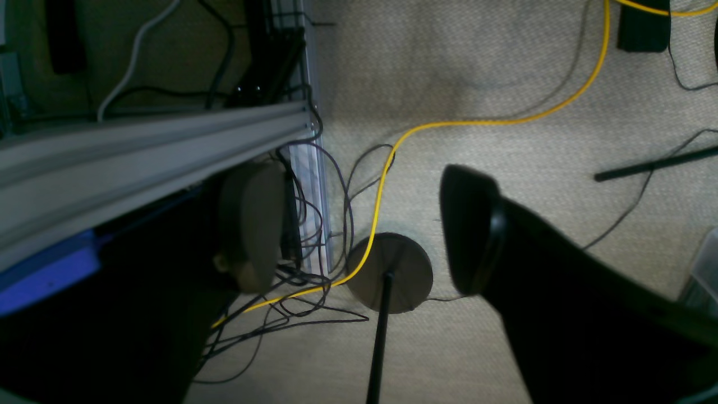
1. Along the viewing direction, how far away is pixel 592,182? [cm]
57.5
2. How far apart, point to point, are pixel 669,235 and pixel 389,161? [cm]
57.0
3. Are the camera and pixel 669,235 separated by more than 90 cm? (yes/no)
No.
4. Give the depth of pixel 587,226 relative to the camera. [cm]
60.7
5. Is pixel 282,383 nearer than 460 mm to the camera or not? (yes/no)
No.
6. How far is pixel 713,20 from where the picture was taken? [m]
0.453
